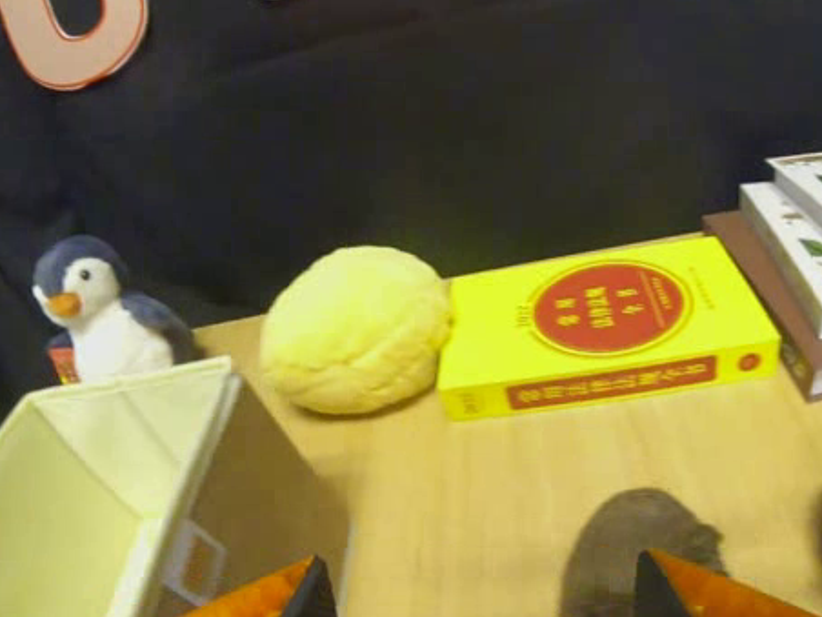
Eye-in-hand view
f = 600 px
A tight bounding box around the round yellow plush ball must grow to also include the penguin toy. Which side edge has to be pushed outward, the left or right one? left
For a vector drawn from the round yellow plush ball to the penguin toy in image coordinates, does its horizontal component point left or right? left
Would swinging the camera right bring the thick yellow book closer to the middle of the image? yes
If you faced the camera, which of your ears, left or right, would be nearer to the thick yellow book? left
